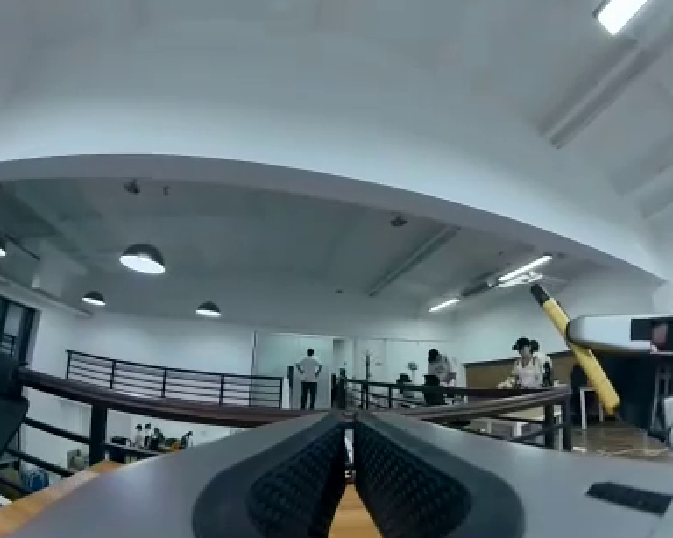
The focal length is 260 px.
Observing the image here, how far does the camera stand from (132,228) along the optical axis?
4.370 meters

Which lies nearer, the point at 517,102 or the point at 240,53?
the point at 240,53

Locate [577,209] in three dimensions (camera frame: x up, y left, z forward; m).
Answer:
(0.622, -2.319, 1.999)

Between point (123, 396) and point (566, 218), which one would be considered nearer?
point (123, 396)

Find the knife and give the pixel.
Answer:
[582, 354]

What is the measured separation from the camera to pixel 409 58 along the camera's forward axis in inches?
82.99

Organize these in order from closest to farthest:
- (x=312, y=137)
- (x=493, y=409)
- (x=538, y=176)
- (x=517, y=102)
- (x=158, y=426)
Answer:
(x=493, y=409)
(x=312, y=137)
(x=538, y=176)
(x=517, y=102)
(x=158, y=426)

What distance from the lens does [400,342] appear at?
21.082ft

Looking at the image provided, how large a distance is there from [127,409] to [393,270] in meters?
5.520

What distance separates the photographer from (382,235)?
189.02 inches

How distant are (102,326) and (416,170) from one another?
790.2 centimetres

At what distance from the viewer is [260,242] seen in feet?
16.511

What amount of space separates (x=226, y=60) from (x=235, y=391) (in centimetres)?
697.7

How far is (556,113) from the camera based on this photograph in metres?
2.295

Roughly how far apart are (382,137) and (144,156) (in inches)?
55.04

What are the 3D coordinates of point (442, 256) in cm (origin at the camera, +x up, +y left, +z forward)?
(26.7, -214.8, 514.4)

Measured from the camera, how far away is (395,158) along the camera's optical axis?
155.2 centimetres

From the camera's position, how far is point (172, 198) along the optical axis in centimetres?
376.3
